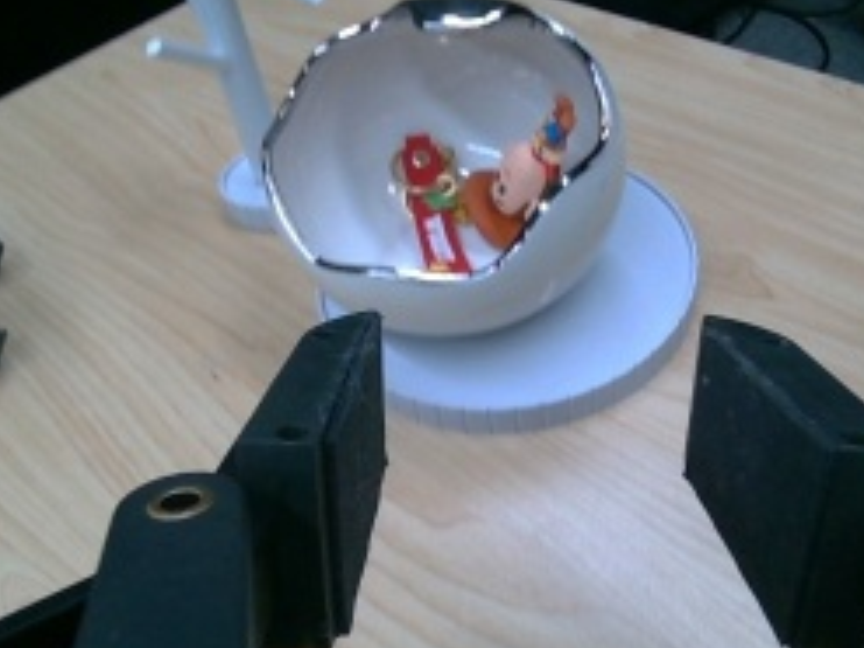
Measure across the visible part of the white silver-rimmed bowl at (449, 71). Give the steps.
Actual span ≈ 13.2 cm
Opposite edges: (394, 9), (500, 325)
Apparent span = √((500 − 394)² + (325 − 9)²) = 333 px
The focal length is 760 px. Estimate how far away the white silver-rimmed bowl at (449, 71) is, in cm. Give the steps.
Distance = focal length × actual span ÷ apparent span = 760 × 13.2 ÷ 333 = 30.1 cm
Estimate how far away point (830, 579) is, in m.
0.08
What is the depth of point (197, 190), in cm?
42.5
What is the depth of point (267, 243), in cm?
38.8
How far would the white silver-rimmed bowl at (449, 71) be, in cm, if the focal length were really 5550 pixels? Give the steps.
Distance = focal length × actual span ÷ apparent span = 5550 × 13.2 ÷ 333 = 220.0 cm
